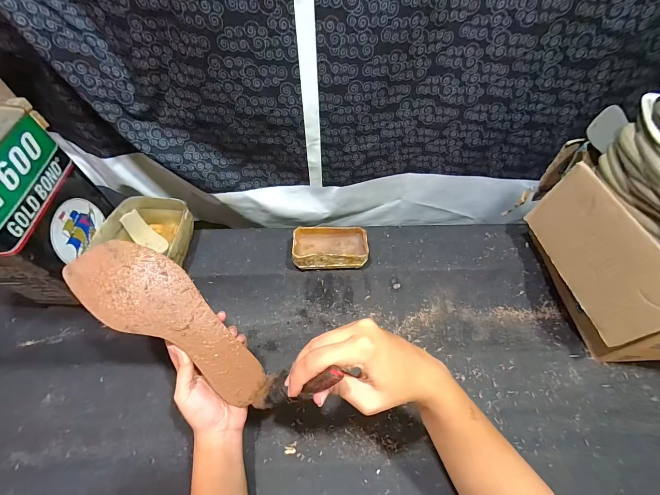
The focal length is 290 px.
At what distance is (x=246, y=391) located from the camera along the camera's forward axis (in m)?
0.33

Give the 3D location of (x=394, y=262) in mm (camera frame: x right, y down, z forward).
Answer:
(114, 27, 520)

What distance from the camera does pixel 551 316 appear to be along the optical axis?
0.50 m

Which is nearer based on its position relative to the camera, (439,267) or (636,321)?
(636,321)

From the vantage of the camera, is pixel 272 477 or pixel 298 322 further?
pixel 298 322

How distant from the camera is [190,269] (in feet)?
1.66

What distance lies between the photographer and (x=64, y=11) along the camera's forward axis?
452mm

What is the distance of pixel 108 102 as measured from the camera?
1.711 ft

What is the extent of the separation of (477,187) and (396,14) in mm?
453

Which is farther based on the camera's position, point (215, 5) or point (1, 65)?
point (1, 65)

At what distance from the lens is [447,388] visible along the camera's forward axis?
0.864 ft

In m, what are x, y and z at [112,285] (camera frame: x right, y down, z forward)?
(-0.233, 0.041, 0.316)

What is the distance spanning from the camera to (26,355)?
42.2 cm

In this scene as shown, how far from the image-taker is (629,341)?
356 mm

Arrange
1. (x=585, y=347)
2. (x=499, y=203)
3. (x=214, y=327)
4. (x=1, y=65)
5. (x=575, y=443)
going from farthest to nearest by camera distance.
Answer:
1. (x=499, y=203)
2. (x=1, y=65)
3. (x=585, y=347)
4. (x=575, y=443)
5. (x=214, y=327)

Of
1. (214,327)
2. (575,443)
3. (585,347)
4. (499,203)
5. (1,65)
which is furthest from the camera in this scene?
(499,203)

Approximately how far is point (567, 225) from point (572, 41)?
308 mm

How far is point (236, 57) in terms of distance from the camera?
18.23 inches

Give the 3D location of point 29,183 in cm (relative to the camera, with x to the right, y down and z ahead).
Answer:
(-36.6, -7.8, 35.9)

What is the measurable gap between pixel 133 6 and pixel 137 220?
1.047 feet

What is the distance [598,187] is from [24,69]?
36.50 inches

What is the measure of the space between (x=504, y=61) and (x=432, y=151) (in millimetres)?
199

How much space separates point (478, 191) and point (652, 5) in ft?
1.29
